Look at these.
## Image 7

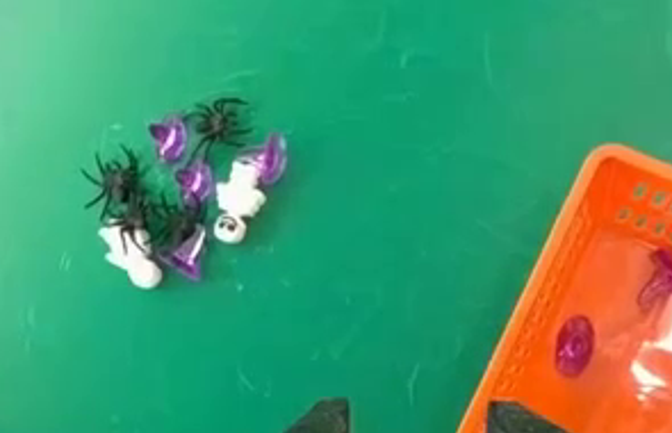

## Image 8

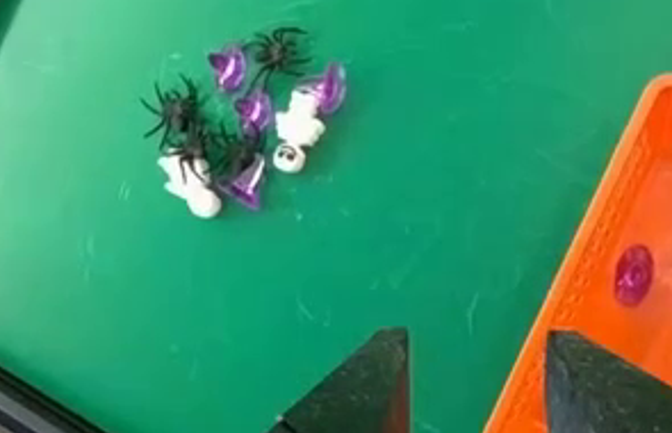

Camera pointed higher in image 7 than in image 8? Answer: Yes.
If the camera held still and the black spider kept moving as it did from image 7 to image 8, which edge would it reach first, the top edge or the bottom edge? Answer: The top edge.
